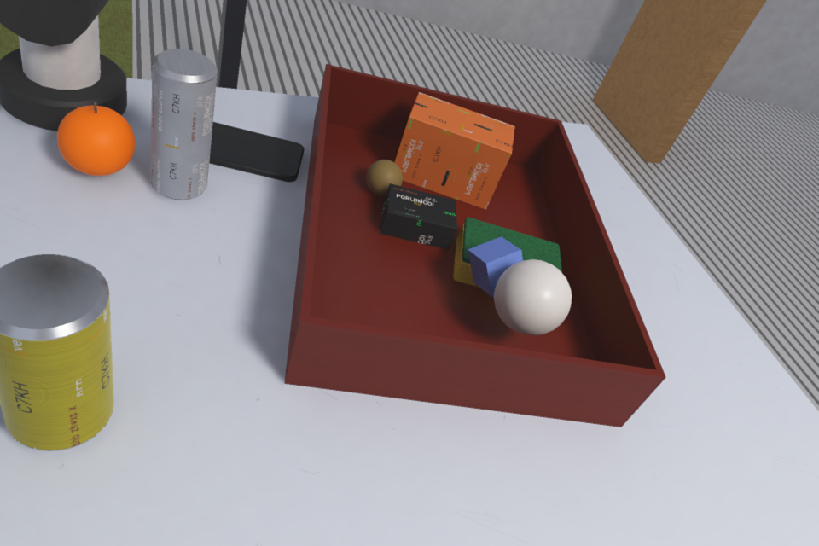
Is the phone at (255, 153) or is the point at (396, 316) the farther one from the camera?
the phone at (255, 153)
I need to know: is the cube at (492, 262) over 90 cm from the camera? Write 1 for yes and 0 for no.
0
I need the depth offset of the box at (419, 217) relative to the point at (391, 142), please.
-14.4 cm
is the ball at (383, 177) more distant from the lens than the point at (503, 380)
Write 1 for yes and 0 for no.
1
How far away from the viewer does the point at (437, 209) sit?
68.1 cm
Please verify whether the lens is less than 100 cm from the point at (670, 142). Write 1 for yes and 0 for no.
0
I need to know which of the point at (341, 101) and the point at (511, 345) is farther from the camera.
the point at (341, 101)
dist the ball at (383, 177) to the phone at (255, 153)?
14.2 cm
